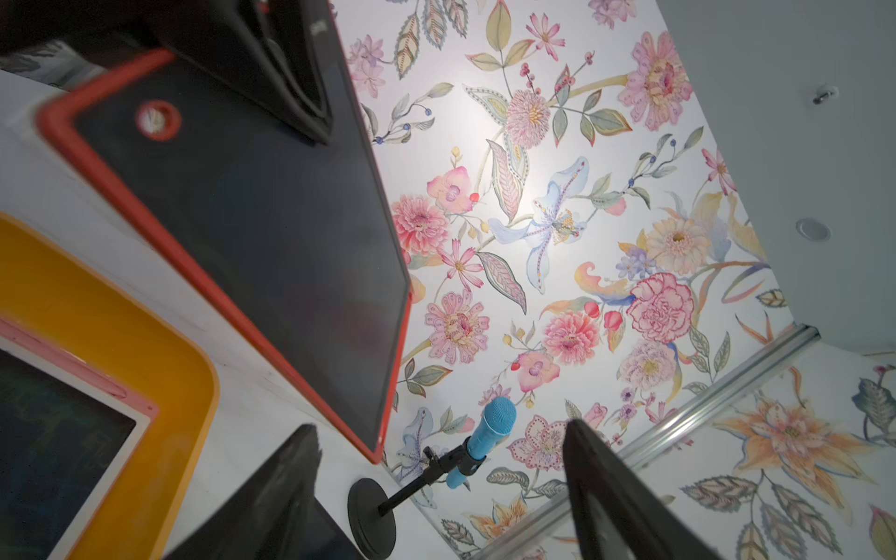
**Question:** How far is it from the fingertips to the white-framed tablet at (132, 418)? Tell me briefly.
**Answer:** Close to 14.0 inches.

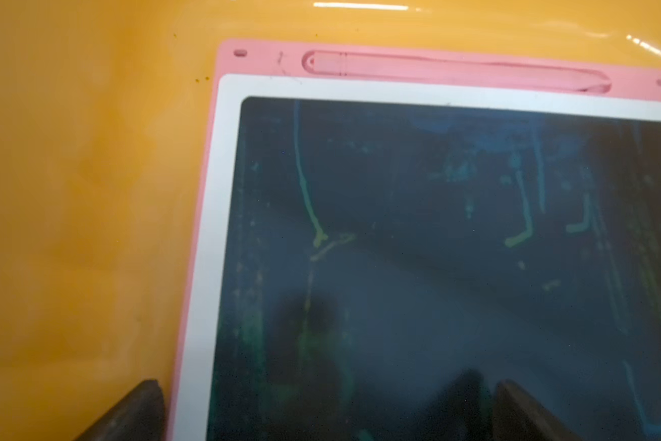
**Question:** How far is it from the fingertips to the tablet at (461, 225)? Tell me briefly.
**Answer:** Close to 2.5 inches.

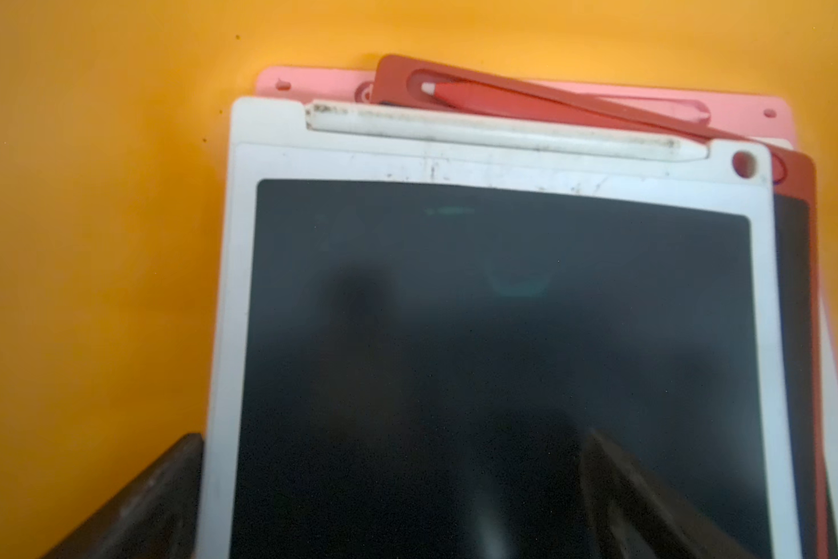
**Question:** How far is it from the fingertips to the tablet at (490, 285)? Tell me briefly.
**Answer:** Close to 1.9 inches.

